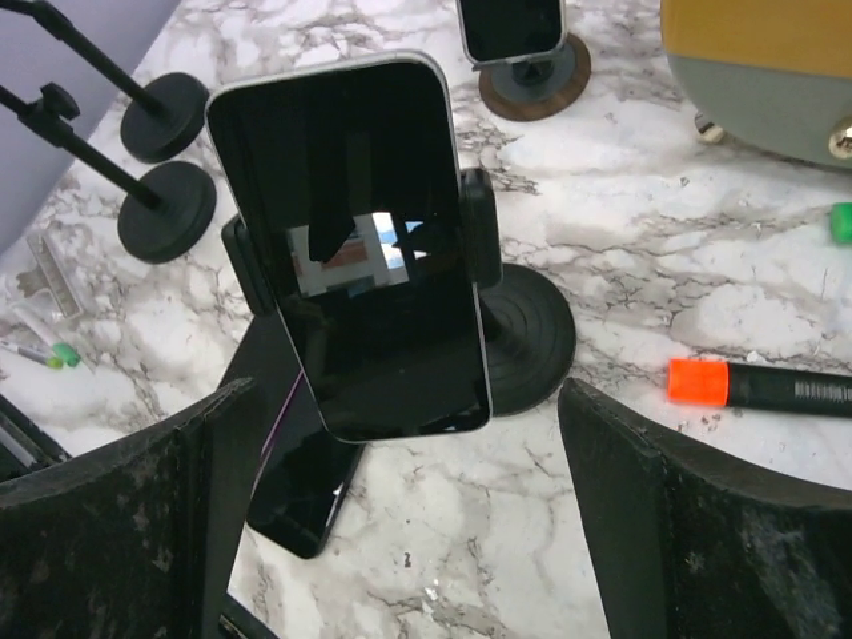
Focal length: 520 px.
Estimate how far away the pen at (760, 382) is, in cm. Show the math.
Real span ≈ 2.5 cm
Edges: (758, 408), (762, 366)
Span in the image = sqrt((762 - 758)^2 + (408 - 366)^2) = 42 px
Depth = focal length * real span / span in the image = 520 * 2.5 / 42 = 31.0 cm
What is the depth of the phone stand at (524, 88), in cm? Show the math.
Real span ≈ 8.9 cm
Edges: (486, 103), (590, 64)
Span in the image = sqrt((590 - 486)^2 + (103 - 64)^2) = 111 px
Depth = focal length * real span / span in the image = 520 * 8.9 / 111 = 41.7 cm
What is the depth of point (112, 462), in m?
0.086
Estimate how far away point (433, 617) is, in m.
0.335
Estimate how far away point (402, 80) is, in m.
0.140
